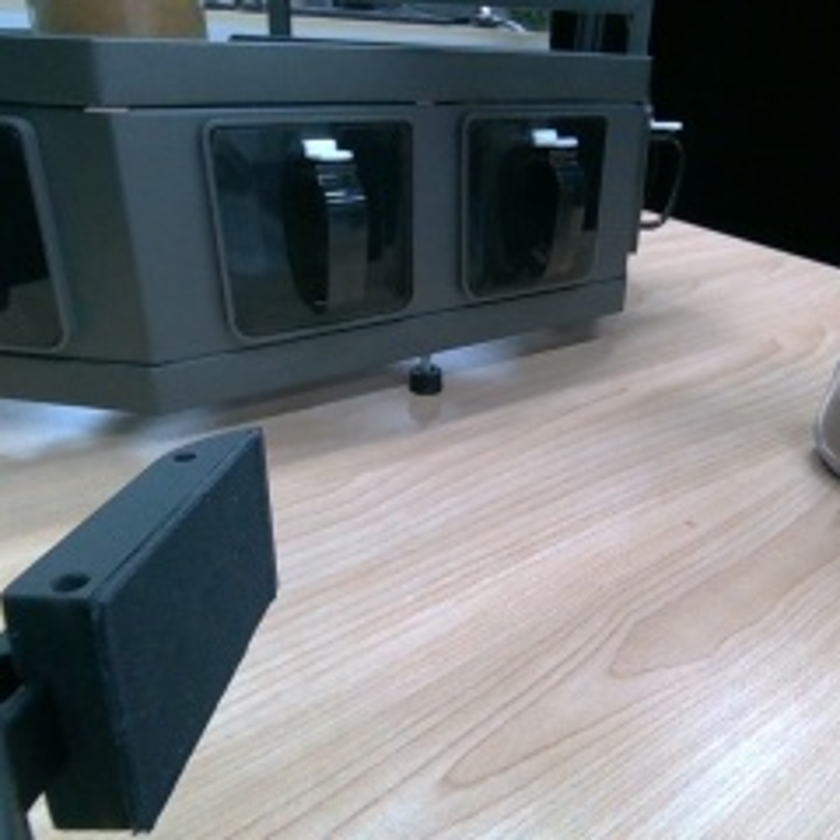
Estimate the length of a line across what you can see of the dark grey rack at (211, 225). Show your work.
Actual size ≈ 12.3 cm
Opposite edges: (209, 44), (221, 400)
Size in pixels = √((221 − 209)² + (400 − 44)²) = 356 px
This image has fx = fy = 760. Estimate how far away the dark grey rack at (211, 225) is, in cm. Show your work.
Depth = focal length × actual size / size in pixels = 760 × 12.3 / 356 = 26.3 cm
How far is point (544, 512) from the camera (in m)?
0.270
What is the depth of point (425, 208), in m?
0.310
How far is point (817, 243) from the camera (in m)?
1.262
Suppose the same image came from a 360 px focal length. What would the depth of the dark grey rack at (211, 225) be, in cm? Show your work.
Depth = focal length × actual size / size in pixels = 360 × 12.3 / 356 = 12.4 cm
